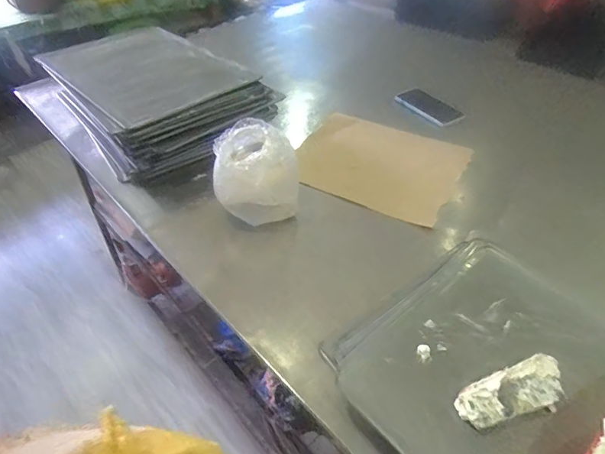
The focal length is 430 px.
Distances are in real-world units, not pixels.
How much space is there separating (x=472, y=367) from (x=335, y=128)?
1.943 feet

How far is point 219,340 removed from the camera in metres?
1.075

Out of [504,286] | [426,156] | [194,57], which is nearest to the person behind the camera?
[504,286]

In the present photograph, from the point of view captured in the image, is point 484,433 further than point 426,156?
No

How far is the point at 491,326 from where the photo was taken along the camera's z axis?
0.574 m

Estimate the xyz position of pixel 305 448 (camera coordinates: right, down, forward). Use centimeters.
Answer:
(0.4, 44.5, 88.9)

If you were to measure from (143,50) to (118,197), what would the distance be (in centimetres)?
38.9

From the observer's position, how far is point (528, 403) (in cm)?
48.8

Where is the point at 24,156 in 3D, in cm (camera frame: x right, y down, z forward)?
(-154.3, -39.1, 229.5)

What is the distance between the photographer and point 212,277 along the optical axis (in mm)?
656

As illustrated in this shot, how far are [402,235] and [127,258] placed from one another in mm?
1064

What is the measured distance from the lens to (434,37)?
1697 millimetres

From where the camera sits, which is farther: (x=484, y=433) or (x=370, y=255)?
(x=370, y=255)

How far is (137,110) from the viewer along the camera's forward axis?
2.793ft

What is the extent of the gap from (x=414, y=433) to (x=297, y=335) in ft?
0.663

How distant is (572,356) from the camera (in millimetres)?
535

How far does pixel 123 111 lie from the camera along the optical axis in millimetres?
853

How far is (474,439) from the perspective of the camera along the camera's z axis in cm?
48.5

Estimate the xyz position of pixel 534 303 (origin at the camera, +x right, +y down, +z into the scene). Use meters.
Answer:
(0.317, 0.104, 0.617)

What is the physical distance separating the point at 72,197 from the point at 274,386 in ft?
6.307

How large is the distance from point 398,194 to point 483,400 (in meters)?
0.456

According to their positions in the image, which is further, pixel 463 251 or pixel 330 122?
pixel 330 122

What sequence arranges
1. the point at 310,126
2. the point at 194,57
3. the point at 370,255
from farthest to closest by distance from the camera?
the point at 310,126
the point at 194,57
the point at 370,255
